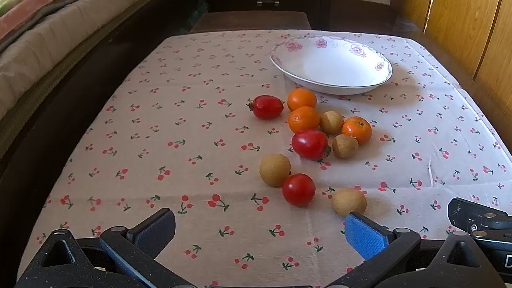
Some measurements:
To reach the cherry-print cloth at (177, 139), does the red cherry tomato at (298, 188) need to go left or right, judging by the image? Left.
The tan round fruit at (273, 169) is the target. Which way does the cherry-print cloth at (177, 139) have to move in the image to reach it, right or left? Right.
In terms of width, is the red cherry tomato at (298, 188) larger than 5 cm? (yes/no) No.
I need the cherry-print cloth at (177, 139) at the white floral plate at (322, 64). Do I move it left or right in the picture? Right.
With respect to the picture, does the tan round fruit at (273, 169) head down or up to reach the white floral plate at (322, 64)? Up.
